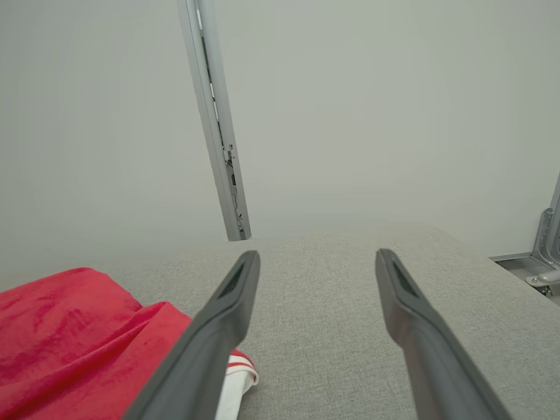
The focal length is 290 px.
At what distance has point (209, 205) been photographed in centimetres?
79.1

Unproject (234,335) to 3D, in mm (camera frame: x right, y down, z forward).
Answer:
(-12, 35, 82)

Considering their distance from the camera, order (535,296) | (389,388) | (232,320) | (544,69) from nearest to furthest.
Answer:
1. (232,320)
2. (389,388)
3. (535,296)
4. (544,69)

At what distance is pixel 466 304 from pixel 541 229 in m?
0.86

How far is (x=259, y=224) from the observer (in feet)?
2.71

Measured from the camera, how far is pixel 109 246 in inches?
31.97

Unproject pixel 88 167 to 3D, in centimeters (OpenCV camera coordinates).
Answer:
(-46.2, -10.4, 74.2)

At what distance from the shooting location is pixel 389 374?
0.767 feet

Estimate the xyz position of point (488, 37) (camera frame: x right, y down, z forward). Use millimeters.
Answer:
(523, -437, 652)

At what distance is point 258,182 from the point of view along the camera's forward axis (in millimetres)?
781

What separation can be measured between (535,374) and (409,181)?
0.64m

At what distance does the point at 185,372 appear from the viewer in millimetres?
62

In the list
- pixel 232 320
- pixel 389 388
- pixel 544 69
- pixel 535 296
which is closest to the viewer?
pixel 232 320

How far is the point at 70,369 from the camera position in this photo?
0.23m

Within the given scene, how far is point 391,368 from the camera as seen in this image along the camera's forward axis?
239 mm

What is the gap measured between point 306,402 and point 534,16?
984 millimetres

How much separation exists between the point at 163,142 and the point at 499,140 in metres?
0.91

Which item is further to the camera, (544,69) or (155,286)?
(544,69)

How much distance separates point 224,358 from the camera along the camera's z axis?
0.08 meters

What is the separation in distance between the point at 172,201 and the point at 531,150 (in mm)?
1026

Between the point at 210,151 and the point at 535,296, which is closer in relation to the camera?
the point at 535,296

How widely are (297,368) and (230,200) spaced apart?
0.59 metres
